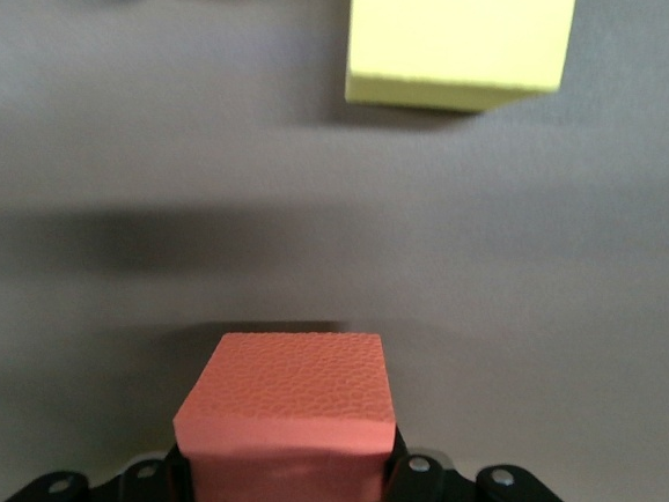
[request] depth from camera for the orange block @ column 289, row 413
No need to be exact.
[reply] Approximately 117 mm
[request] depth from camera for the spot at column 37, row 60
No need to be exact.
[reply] Approximately 177 mm
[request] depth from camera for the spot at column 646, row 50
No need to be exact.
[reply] Approximately 178 mm
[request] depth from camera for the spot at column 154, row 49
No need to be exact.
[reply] Approximately 176 mm
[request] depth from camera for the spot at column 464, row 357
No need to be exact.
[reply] Approximately 205 mm
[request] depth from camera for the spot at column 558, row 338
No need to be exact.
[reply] Approximately 203 mm
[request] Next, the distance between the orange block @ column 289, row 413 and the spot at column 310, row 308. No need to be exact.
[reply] Approximately 82 mm
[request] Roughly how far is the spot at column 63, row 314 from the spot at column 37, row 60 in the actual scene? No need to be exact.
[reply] Approximately 107 mm
